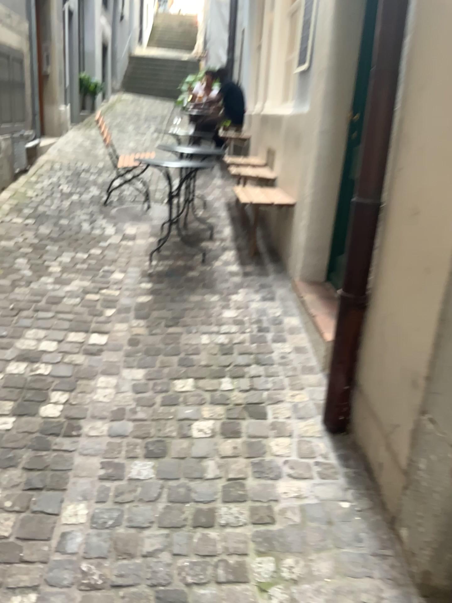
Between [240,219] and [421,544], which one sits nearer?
[421,544]

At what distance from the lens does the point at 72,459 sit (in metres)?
1.98

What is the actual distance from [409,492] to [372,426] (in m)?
0.36

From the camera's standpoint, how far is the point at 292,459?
204cm

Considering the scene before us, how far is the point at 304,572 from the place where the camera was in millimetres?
1595

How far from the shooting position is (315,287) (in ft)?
10.8

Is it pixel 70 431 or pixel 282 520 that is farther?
pixel 70 431

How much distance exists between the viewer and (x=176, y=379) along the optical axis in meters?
2.50

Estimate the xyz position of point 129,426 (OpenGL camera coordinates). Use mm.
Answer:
(-412, -566, -2174)

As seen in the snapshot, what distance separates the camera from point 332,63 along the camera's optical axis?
306 cm

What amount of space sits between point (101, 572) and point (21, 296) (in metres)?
2.00

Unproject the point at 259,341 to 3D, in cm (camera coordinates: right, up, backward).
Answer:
(19, -26, -282)

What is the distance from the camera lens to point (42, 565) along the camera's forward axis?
61.0 inches

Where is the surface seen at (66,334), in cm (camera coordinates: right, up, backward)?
(-88, -22, -280)

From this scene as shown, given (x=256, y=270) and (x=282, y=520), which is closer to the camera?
(x=282, y=520)

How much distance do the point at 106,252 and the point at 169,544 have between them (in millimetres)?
2715

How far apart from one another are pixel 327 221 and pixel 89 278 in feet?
5.47

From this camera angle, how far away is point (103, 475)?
6.28ft

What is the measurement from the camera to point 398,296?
175 cm

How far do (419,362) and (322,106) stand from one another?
2.10 metres

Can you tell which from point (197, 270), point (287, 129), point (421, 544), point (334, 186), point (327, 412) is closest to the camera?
point (421, 544)

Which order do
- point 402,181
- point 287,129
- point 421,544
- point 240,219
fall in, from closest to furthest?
point 421,544
point 402,181
point 287,129
point 240,219

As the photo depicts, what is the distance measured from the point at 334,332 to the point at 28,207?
3.66m
